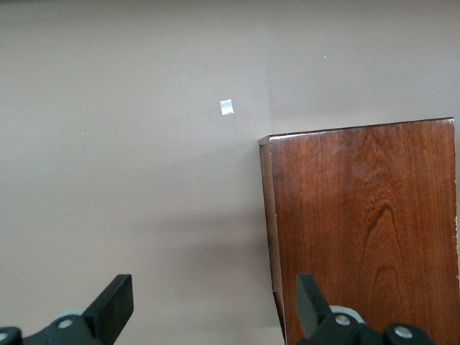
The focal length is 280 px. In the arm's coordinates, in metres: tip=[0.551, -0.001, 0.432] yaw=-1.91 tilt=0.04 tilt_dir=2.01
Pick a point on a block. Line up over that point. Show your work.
Block: pixel (360, 198)
Spot straight below the gripper: (233, 181)
Error right in the picture ≈ 0.184 m
Error up in the picture ≈ 0.001 m
Picture right, in the arm's axes = (cos(yaw), sin(yaw)) = (cos(-1.91), sin(-1.91)) = (-0.333, -0.943)
Picture up, in the arm's axes = (-sin(yaw), cos(yaw)) = (0.943, -0.333)
Move = error right × picture right + error up × picture up = 0.184 × (-0.333, -0.943) + 0.001 × (0.943, -0.333) = (-0.060, -0.174) m
Target = tip + move = (0.551, -0.001) + (-0.060, -0.174) = (0.491, -0.175) m
Distance to move = √((-0.060)² + (-0.174)²) = 0.184 m
Lined up to begin with (within 0.02 m)? 0.184 ≥ 0.02, so no
